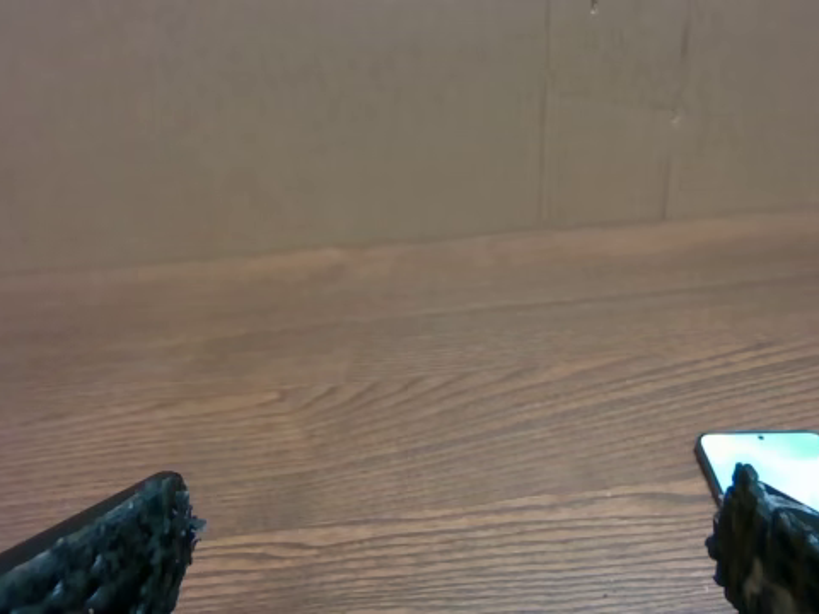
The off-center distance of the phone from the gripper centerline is 18.6 centimeters right.
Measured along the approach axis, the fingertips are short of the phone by 17.0 centimeters.
